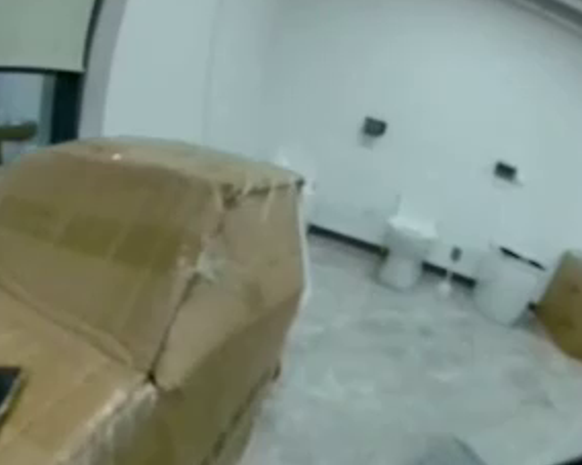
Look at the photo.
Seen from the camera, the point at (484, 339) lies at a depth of 1.46 m.
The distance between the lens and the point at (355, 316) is 1.45 m.
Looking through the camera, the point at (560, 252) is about 1.97 m away.
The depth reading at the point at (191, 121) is 2.18 m.
